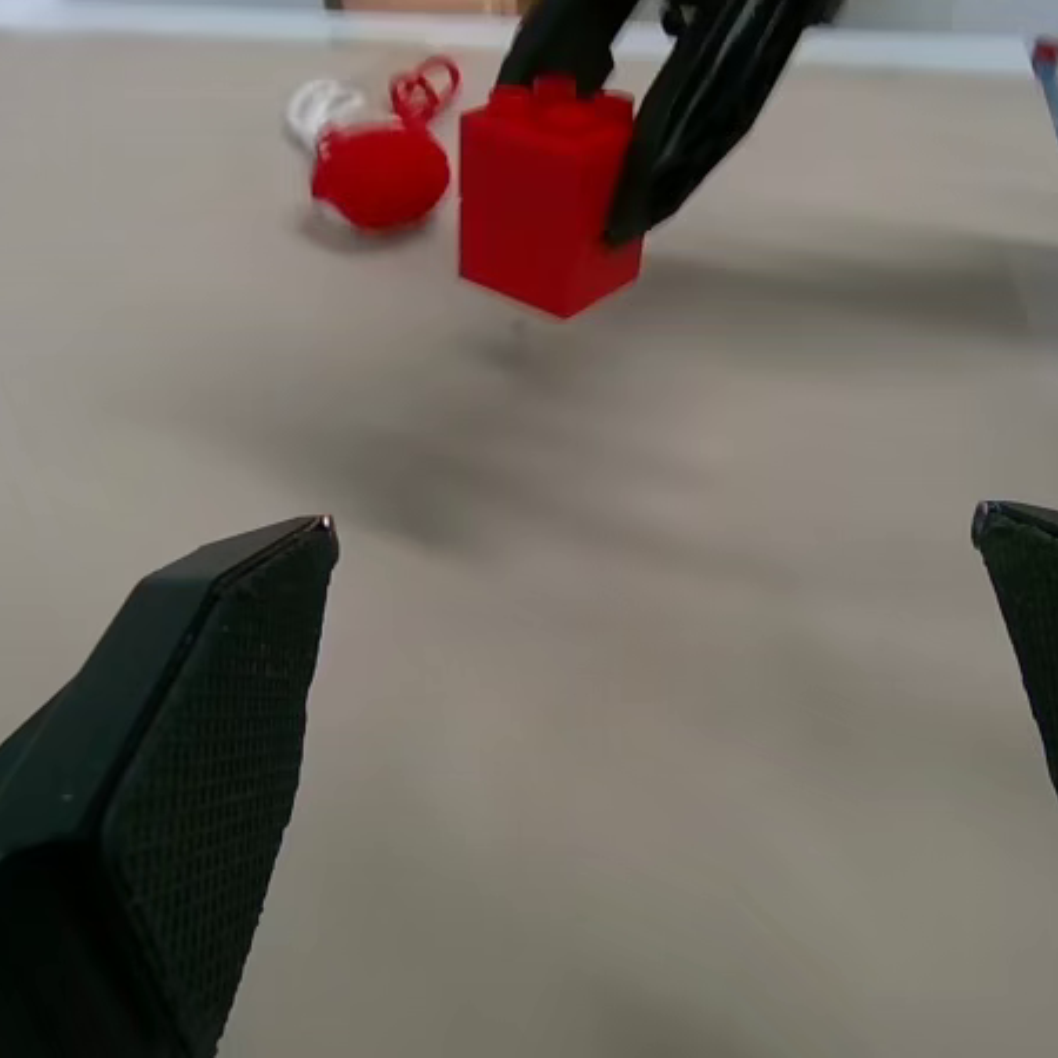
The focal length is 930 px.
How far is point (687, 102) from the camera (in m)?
0.197
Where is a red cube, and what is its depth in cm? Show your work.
Pixel: (541, 151)
Opposite edges: (551, 81), (551, 313)
Size in the image = 313 - 81 = 232 px
True size ≈ 5.1 cm
Depth = focal length · true size / size in the image = 930 · 5.1 / 232 = 20.4 cm
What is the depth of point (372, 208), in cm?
36.3
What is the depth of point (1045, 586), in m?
0.089
